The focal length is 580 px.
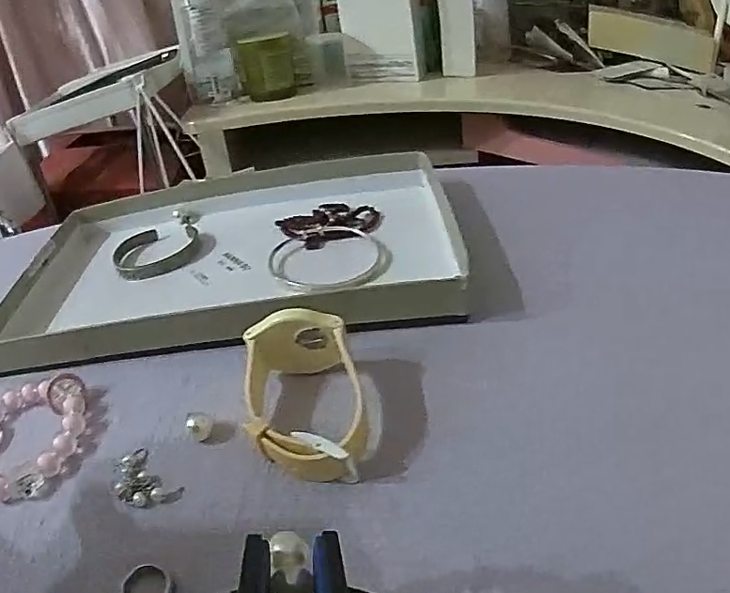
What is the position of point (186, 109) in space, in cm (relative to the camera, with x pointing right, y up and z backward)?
(-24.9, 28.1, -79.1)

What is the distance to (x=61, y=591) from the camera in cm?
18.6

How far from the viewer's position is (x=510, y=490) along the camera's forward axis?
0.701ft

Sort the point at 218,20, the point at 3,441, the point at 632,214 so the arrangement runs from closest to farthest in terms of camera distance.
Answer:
the point at 3,441 → the point at 632,214 → the point at 218,20

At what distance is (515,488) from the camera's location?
214mm

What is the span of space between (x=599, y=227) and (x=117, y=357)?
32.3 centimetres

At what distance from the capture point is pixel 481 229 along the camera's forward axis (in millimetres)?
389

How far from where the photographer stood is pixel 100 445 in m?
0.254

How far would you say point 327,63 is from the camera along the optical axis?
0.812 m

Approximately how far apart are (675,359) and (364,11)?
0.687 meters

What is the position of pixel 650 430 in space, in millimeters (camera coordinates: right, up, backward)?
(128, -53, -230)

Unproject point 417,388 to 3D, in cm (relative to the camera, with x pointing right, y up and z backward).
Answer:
(2.5, -4.2, -26.6)

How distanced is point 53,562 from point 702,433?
0.954ft

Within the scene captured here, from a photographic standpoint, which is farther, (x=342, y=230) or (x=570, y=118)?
(x=570, y=118)

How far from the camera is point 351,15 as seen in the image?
778mm

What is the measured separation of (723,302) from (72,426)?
1.220 feet

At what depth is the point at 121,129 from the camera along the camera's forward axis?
929 mm

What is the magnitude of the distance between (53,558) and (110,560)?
1.16 inches

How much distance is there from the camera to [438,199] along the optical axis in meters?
0.396

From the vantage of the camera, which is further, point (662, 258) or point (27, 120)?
point (27, 120)

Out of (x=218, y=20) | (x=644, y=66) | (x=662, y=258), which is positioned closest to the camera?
(x=662, y=258)

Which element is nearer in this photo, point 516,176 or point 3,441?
point 3,441

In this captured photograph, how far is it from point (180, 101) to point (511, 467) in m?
0.741
